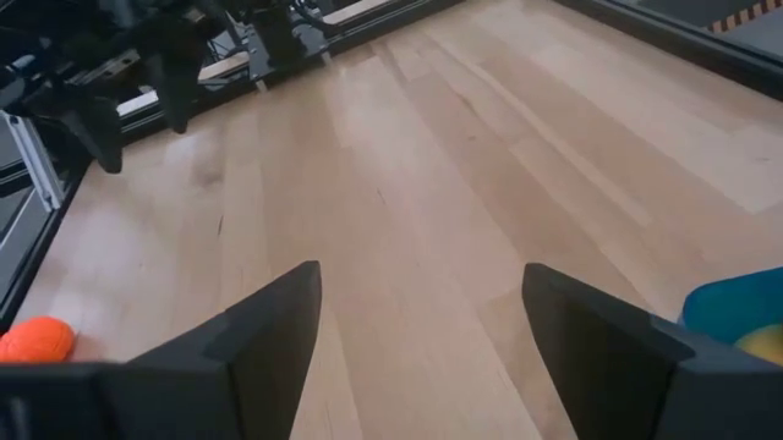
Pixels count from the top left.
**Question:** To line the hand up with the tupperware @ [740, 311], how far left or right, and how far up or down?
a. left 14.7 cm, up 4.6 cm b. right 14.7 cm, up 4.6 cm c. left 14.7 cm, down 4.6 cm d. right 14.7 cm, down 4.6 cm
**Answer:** d.

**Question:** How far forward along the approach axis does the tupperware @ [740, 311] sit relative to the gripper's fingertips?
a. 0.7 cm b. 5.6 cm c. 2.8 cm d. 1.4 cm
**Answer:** b.

